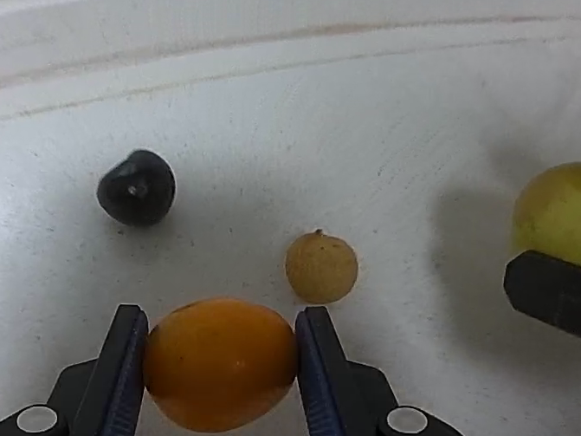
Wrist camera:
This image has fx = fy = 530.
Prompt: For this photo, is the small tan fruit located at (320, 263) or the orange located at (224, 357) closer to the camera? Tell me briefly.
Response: Going with the orange.

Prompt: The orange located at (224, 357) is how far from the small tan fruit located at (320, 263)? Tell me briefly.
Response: Around 8.4cm, point to point.

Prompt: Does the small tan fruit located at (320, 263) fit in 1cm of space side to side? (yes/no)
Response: no

